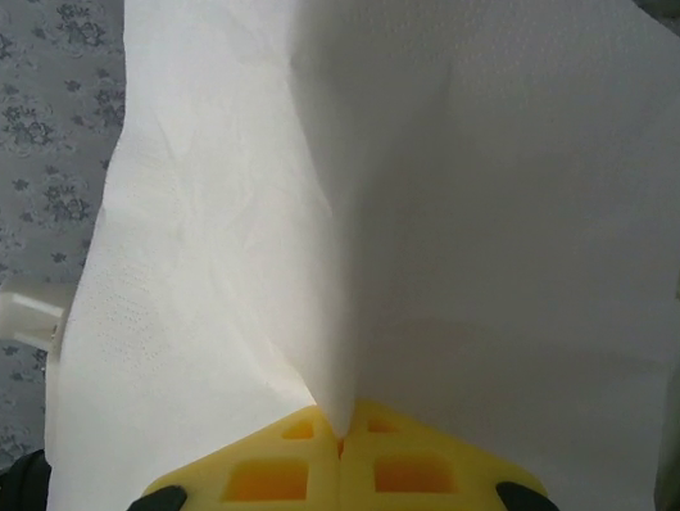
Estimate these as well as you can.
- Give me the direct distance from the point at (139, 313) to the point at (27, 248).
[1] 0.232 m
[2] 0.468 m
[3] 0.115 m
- 2
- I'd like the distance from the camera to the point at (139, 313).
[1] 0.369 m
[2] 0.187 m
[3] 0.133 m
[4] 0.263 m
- 3
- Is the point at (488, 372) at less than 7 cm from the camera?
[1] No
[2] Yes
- 1
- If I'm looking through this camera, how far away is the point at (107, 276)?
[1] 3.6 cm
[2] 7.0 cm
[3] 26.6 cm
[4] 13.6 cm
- 4
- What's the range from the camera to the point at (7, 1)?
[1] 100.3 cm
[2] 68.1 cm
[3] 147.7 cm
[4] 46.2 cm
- 4
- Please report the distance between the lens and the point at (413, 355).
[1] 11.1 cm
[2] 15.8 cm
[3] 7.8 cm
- 1
